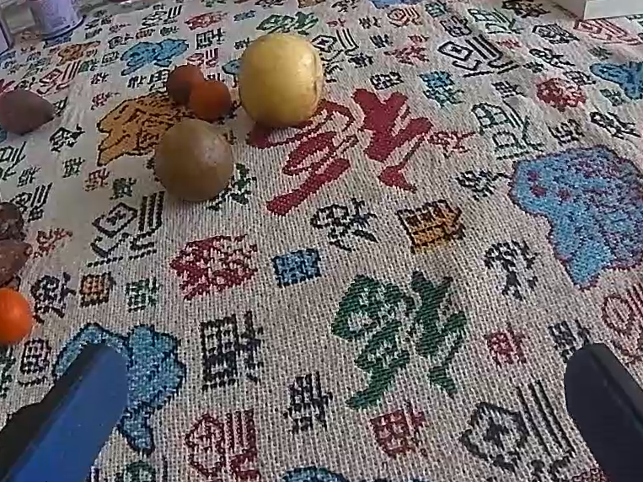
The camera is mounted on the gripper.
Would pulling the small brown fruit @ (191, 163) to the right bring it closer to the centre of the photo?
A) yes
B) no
A)
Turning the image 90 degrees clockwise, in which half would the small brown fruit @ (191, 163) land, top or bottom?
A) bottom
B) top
B)
